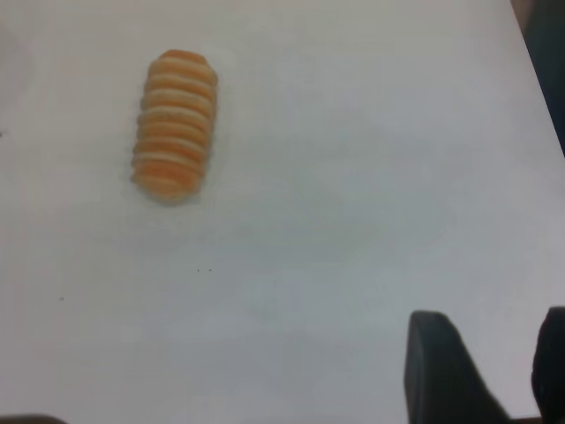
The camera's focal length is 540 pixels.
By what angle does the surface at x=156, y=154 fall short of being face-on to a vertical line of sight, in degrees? Approx. 11 degrees
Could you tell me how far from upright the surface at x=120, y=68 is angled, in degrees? Approx. 90 degrees
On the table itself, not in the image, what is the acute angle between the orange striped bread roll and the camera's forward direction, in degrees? Approx. 0 degrees
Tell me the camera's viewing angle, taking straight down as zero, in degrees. Approx. 26 degrees
